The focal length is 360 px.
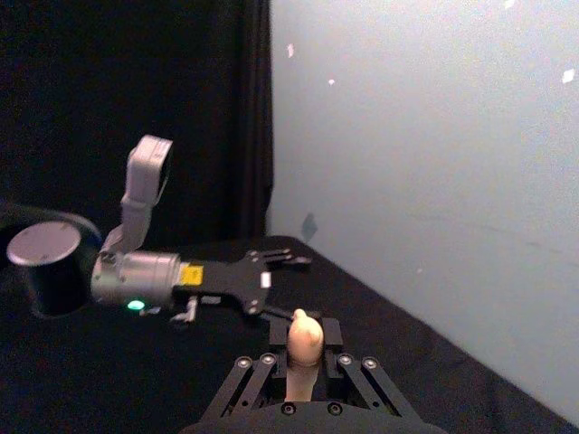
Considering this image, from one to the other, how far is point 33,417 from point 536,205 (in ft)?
1.893

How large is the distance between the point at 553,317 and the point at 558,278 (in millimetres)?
47

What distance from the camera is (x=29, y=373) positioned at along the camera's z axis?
1.342 feet

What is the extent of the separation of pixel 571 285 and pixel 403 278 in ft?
0.803

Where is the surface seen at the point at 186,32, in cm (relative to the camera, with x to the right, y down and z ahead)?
(-24.7, -45.5, 86.7)

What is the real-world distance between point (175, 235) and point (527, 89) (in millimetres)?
858

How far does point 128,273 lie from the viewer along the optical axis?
338 mm

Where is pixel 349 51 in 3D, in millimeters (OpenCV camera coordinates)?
(114, -306, 655)

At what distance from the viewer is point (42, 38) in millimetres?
755

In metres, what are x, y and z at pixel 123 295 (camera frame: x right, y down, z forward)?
(-0.157, 0.074, 0.338)

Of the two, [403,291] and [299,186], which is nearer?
[403,291]

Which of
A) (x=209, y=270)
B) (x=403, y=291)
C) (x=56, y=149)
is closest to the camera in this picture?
(x=209, y=270)

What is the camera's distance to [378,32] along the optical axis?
23.04 inches

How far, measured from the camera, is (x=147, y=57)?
84.7 centimetres

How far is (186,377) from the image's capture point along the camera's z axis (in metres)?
0.418

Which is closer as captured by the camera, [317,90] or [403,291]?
[403,291]

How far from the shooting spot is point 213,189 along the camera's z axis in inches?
39.39

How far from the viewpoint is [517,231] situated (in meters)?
0.420

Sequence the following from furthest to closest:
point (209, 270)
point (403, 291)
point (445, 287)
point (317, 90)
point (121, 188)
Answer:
point (121, 188) → point (317, 90) → point (403, 291) → point (445, 287) → point (209, 270)

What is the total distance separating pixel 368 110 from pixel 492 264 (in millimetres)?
326

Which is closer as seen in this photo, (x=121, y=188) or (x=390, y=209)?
(x=390, y=209)

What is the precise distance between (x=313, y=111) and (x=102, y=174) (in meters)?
0.538

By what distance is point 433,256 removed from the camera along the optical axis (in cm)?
53.4
